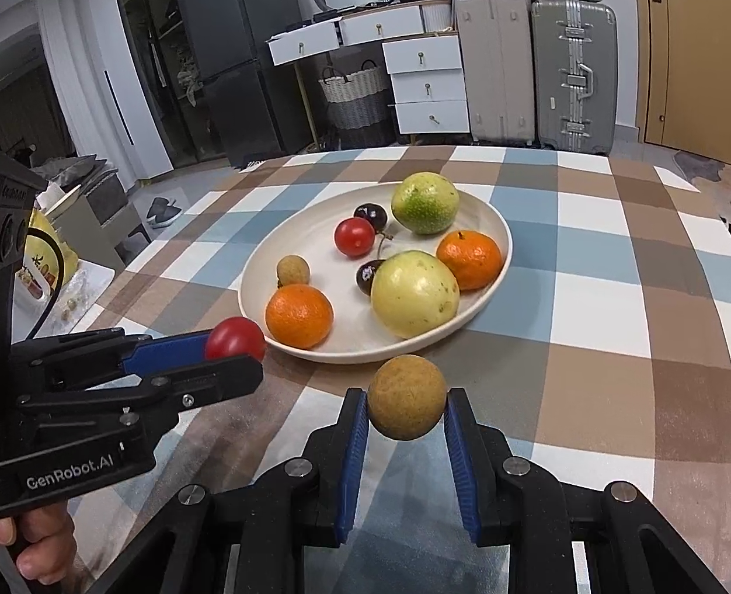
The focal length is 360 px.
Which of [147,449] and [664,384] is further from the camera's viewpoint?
[664,384]

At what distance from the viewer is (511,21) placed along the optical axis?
3.548ft

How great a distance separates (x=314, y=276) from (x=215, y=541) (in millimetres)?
239

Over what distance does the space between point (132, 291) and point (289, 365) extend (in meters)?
0.291

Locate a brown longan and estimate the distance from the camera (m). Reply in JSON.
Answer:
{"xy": [407, 396], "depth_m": 0.109}

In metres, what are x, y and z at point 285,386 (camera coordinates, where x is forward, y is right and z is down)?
(0.218, -0.051, 0.056)

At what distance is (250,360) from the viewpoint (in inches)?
5.56

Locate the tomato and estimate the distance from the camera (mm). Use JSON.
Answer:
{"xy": [235, 338], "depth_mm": 150}

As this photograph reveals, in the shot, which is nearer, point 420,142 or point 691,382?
point 691,382

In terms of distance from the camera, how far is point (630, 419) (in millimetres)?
144

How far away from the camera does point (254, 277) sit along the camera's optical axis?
0.280m

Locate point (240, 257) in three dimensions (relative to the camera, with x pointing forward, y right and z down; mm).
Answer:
(359, -131, -41)

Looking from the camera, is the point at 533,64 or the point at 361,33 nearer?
the point at 533,64

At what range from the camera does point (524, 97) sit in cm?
131.3

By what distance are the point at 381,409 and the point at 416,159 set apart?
1.322 feet

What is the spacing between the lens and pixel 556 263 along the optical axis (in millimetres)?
244

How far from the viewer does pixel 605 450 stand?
0.452ft

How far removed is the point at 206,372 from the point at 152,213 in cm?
240.5

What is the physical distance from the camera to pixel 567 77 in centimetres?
111.5

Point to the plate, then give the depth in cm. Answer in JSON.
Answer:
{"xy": [260, 282], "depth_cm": 28.0}
